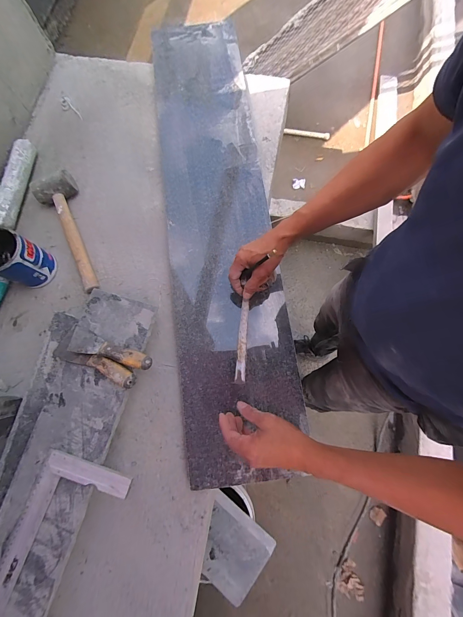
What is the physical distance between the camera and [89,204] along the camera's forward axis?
2.372 ft

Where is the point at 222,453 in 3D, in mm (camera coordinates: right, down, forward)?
(-19, 299, 551)

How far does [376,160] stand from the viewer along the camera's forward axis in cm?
37.3

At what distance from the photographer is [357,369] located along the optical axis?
0.564 metres

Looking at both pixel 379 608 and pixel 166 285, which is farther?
pixel 379 608

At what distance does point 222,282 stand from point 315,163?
4.696 ft

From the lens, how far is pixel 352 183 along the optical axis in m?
0.399

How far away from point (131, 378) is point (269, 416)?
0.899 feet

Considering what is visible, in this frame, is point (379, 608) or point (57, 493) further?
point (379, 608)

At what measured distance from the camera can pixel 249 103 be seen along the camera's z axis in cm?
77.4

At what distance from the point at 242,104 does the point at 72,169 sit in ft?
1.723

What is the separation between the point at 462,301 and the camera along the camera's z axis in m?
0.218

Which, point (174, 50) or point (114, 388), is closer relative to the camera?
point (114, 388)

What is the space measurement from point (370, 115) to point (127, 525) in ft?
7.740

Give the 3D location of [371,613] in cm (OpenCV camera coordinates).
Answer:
(59.9, 130.5, 114.5)

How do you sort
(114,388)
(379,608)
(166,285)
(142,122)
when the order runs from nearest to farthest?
1. (114,388)
2. (166,285)
3. (142,122)
4. (379,608)

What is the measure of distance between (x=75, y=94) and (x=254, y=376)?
1011 millimetres

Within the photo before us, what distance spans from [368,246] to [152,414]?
1.413 meters

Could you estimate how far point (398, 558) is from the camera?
1.230 meters

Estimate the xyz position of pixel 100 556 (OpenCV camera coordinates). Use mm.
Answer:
(-260, 493, 533)

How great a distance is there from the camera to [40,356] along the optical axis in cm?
56.5

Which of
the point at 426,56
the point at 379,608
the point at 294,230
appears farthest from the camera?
the point at 426,56

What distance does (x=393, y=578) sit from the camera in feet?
3.942
